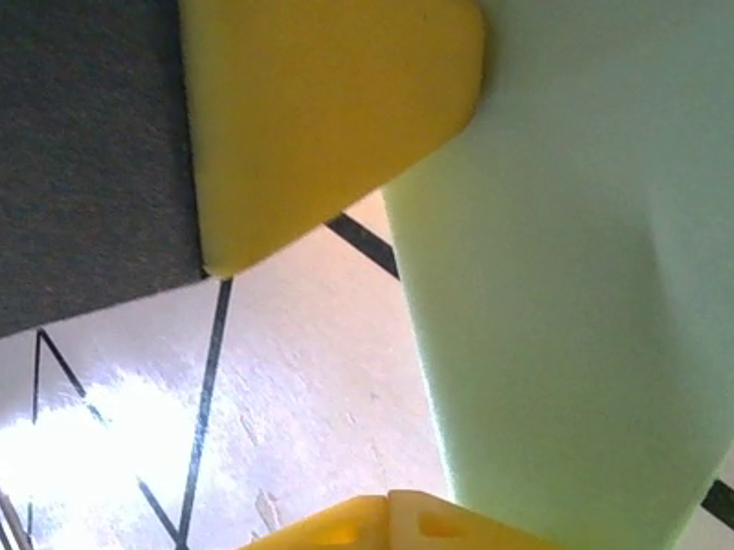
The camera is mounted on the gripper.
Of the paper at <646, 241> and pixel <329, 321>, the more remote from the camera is pixel <329, 321>.
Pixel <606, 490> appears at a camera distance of 8.5 centimetres.
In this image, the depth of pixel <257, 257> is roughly 7.5 centimetres.
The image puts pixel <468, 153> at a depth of 9.3 centimetres.
